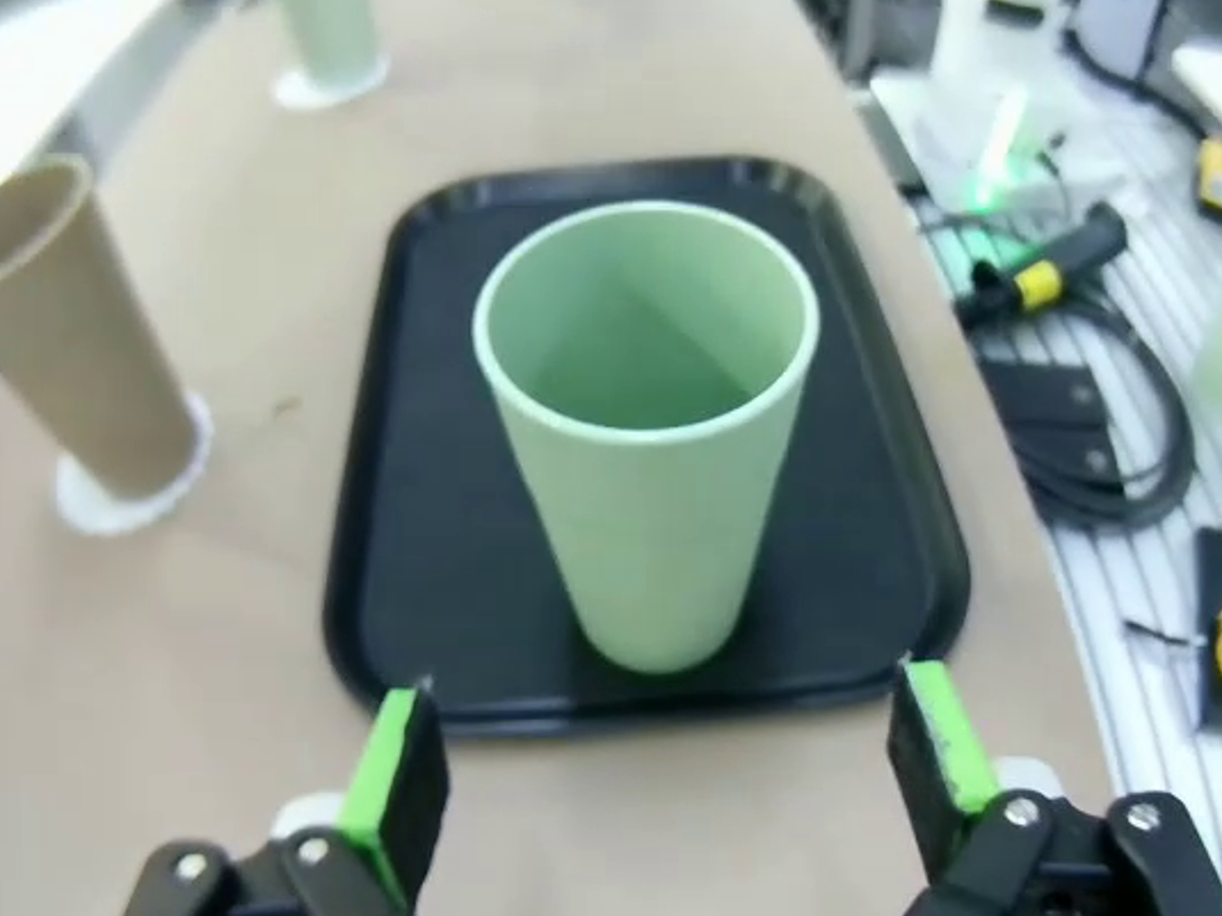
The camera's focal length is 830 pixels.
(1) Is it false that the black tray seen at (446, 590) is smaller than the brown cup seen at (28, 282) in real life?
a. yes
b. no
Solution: a.
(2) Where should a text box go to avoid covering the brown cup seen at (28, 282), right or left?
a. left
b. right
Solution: b.
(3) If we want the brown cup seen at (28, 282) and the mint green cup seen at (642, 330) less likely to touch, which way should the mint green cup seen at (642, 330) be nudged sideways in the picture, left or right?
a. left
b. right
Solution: b.
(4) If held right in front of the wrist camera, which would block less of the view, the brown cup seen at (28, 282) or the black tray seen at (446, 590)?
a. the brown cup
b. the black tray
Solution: a.
